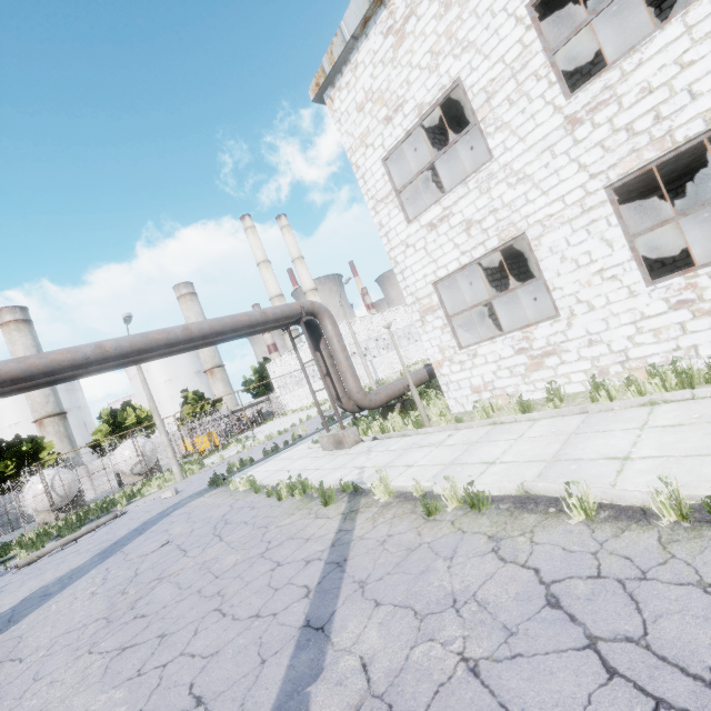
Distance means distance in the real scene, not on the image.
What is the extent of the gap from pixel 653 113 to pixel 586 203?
1.61 metres

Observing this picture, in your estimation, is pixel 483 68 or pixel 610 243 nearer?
pixel 610 243

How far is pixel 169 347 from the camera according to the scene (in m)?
9.64

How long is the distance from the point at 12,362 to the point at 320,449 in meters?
9.39

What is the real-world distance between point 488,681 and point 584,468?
3.28m

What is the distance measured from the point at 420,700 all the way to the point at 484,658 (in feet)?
1.86

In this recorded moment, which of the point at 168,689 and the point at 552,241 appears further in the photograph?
the point at 552,241

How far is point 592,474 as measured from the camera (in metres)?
4.61

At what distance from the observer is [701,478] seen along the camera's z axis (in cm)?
374

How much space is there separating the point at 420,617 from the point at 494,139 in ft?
30.2

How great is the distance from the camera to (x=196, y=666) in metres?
3.96

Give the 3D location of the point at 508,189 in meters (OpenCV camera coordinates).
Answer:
(3.53, -3.84, 8.23)

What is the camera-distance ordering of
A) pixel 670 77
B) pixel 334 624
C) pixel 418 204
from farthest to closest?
1. pixel 418 204
2. pixel 670 77
3. pixel 334 624

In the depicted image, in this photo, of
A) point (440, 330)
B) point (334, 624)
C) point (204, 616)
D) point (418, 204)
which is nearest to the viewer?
point (334, 624)

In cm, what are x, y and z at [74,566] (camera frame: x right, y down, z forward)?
(-855, 642, 1084)

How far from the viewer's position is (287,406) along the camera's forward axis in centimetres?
5166

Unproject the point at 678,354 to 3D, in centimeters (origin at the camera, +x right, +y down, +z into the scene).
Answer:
(619, -1, 682)

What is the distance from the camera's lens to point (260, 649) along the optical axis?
12.5 ft

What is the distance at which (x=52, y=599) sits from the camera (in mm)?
8414

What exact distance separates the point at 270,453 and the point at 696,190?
19.8 metres

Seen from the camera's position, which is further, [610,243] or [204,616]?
[610,243]

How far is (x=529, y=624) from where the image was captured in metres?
2.84

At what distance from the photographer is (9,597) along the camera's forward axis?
1023 cm
